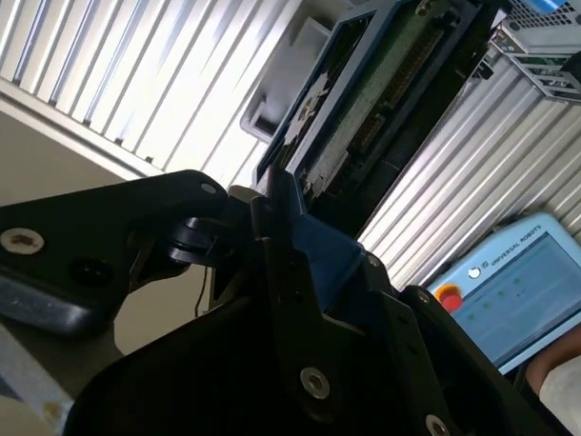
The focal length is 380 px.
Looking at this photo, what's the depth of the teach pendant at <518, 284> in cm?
53.7 cm.
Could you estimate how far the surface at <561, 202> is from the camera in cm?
52.3 cm.
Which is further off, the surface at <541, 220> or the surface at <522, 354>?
The surface at <522, 354>.
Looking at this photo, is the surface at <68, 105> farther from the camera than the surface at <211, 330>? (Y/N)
Y.
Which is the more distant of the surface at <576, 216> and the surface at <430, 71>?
The surface at <576, 216>.
